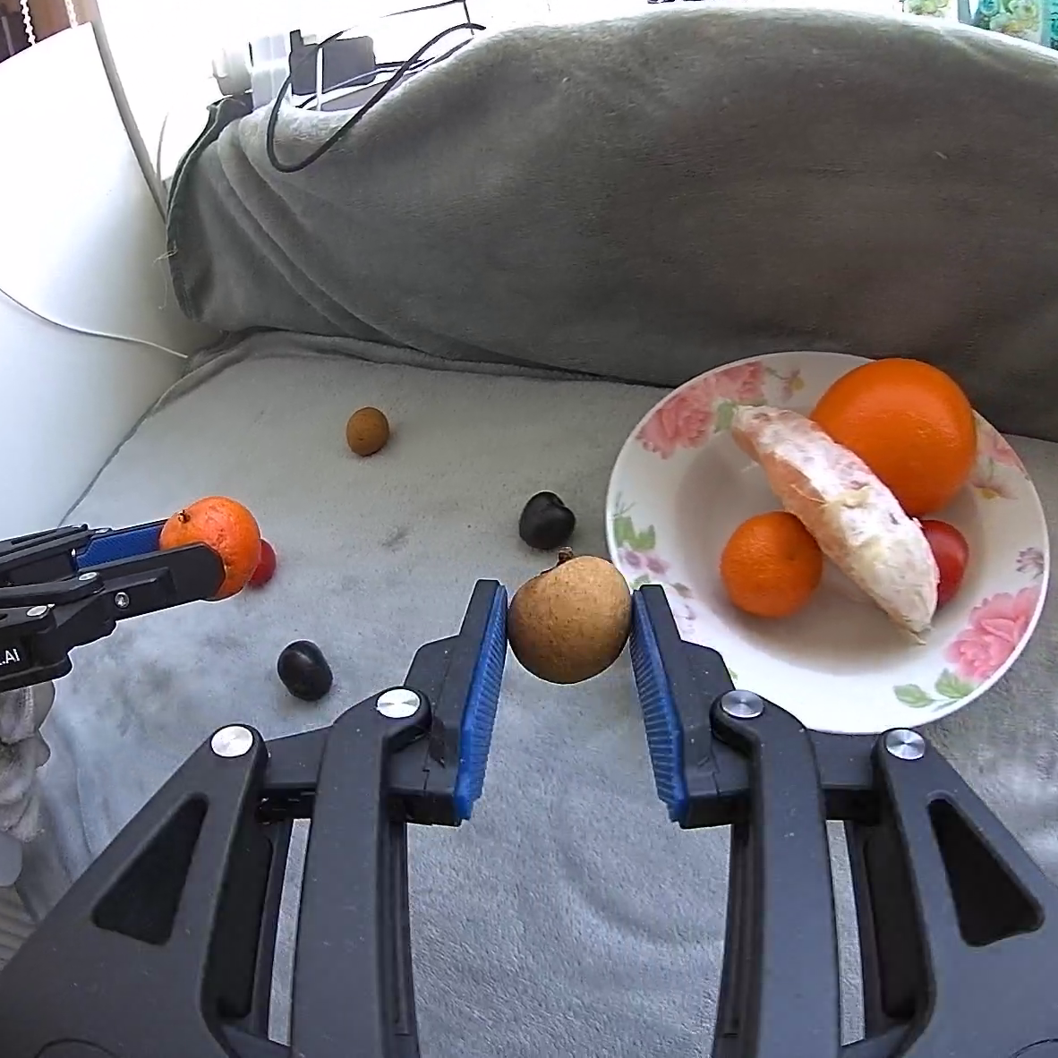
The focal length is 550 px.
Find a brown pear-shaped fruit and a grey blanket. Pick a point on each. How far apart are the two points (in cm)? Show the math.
Brown pear-shaped fruit: at (570, 611), depth ≈ 10.8 cm
Grey blanket: at (566, 914), depth ≈ 12.7 cm
Gap across the image ≈ 10.8 cm
Depth gap = 12.7 - 10.8 = 1.9 cm
Straight-line distance = √(gap across the image² + depth gap²) = √(10.8² + 1.9²) = 11.0 cm
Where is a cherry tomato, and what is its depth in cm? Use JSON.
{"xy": [949, 546], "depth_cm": 15.7}
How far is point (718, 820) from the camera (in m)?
0.065
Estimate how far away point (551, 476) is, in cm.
26.3
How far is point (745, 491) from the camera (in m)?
0.225
